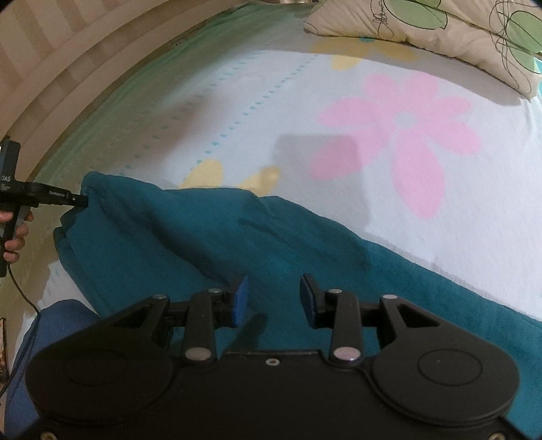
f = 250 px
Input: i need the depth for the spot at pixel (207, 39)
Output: about 28.8 in
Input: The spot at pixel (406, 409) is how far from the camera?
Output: about 1.5 in
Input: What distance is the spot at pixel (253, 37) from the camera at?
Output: about 24.8 in
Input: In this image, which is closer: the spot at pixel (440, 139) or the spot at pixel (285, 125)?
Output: the spot at pixel (440, 139)
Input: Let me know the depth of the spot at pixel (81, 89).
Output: about 21.1 in
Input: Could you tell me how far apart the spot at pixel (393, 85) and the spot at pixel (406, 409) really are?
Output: about 19.6 in
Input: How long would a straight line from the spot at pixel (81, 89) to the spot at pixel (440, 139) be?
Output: about 37.0 in
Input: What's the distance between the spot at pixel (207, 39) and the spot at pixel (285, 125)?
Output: about 27.5 in
